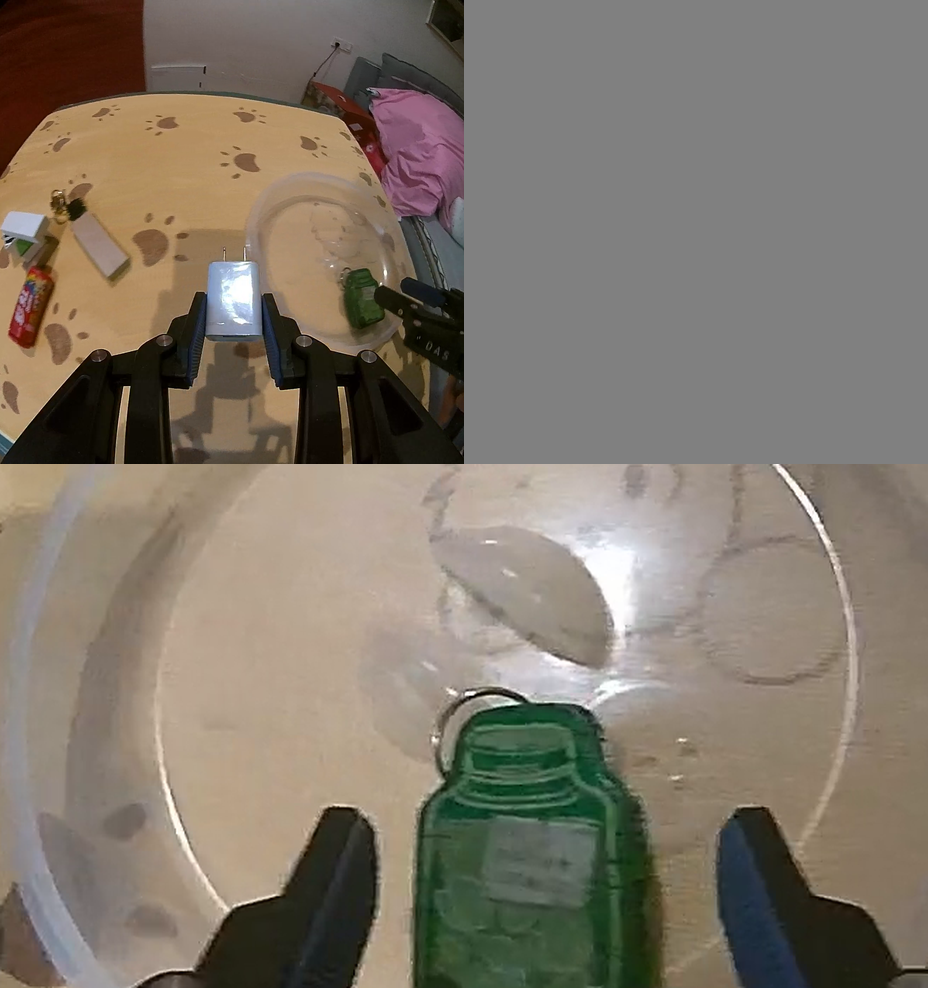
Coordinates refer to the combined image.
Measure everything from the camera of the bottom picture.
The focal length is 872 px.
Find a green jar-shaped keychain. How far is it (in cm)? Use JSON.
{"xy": [536, 909], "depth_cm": 14.7}
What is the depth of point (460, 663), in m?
0.196
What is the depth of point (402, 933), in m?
0.169
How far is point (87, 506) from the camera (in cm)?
20.1
